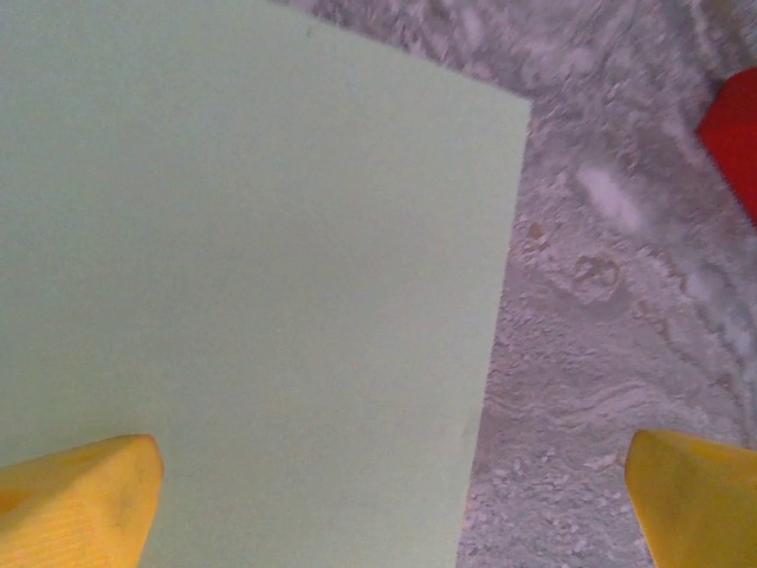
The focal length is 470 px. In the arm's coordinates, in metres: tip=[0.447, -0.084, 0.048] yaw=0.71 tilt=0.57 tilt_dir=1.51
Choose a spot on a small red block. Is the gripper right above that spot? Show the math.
Small red block: at (726, 130)
Going straight down, the gripper lands at: (343, 415)
Error right in the image ≈ 0.135 m
Error up in the image ≈ 0.085 m
Image right, in the arm's axes = (cos(yaw), sin(yaw)) = (cos(0.71), sin(0.71)) = (0.758, 0.652)
Image up, in the arm's axes = (-sin(yaw), cos(yaw)) = (-0.652, 0.758)
Move = error right * image right + error up * image up = 0.135 * (0.758, 0.652) + 0.085 * (-0.652, 0.758) = (0.047, 0.152) m
Target = tip + move = (0.447, -0.084) + (0.047, 0.152) = (0.494, 0.068) m
Distance to move = sqrt(0.047^2 + 0.152^2) = 0.159 m
Lined up (within 0.02 m)? 0.159 >= 0.02, so no
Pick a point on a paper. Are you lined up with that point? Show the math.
Paper: at (256, 210)
Going straight down, the gripper lands at: (343, 415)
Error right in the image ≈ -0.022 m
Error up in the image ≈ 0.052 m
Image right, in the arm's axes = (cos(yaw), sin(yaw)) = (cos(0.71), sin(0.71)) = (0.758, 0.652)
Image up, in the arm's axes = (-sin(yaw), cos(yaw)) = (-0.652, 0.758)
Move = error right * image right + error up * image up = -0.022 * (0.758, 0.652) + 0.052 * (-0.652, 0.758) = (-0.051, 0.025) m
Target = tip + move = (0.447, -0.084) + (-0.051, 0.025) = (0.396, -0.059) m
Distance to move = sqrt((-0.051)^2 + 0.025^2) = 0.057 m
Lined up (within 0.02 m)? 0.057 >= 0.02, so no
